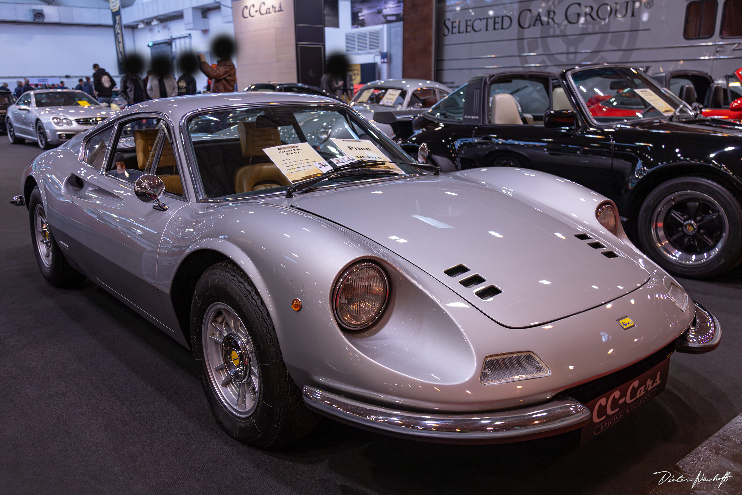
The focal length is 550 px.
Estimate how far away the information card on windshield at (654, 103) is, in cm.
418.0
